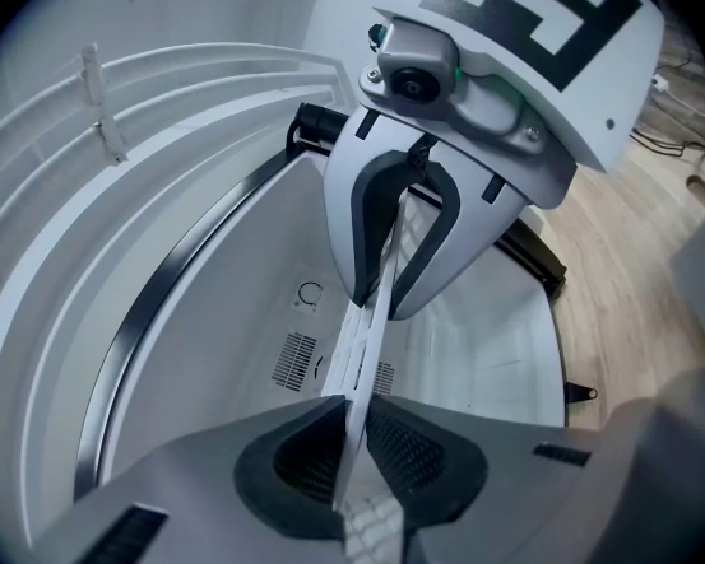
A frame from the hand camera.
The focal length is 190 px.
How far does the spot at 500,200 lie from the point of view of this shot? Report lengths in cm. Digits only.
8.4

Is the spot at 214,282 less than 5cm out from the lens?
No

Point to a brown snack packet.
Not found

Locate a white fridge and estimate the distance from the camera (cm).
218,298, 13.1cm

